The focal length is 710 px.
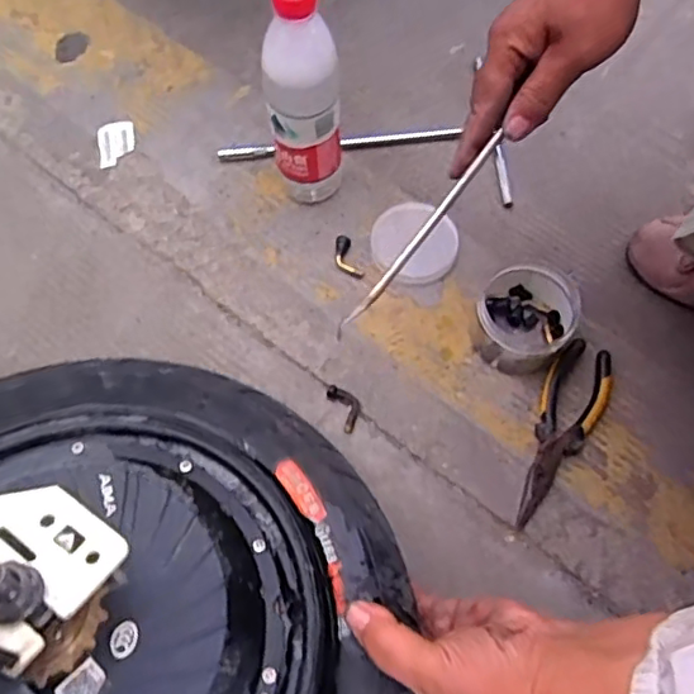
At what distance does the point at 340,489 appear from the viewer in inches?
16.70

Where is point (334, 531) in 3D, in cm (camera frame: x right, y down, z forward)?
(-0.7, 10.8, 41.2)

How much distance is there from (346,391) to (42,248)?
334 millimetres

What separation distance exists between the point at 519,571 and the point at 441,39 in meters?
0.554

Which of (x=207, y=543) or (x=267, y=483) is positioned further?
(x=267, y=483)

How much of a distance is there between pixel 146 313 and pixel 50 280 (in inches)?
4.19

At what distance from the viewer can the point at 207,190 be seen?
27.70 inches

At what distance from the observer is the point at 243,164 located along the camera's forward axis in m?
0.712

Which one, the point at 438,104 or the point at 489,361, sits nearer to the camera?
the point at 489,361

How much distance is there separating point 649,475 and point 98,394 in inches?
17.30

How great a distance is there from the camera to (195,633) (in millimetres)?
353

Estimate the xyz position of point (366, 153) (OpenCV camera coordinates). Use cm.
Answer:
(2.0, -19.3, 70.6)

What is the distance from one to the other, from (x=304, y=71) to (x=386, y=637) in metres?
0.415

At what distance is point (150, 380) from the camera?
45.7cm

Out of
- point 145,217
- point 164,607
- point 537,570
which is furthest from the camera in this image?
point 145,217

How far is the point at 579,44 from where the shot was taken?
1.296 ft

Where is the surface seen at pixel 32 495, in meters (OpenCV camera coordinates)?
(-0.152, 0.072, 0.341)

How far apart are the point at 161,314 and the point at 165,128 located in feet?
0.684

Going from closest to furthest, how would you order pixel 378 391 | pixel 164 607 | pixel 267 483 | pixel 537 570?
pixel 164 607, pixel 267 483, pixel 537 570, pixel 378 391

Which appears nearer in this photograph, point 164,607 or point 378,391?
point 164,607

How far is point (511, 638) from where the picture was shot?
0.366 m

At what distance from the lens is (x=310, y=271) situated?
664mm

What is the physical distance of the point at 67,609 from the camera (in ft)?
1.028
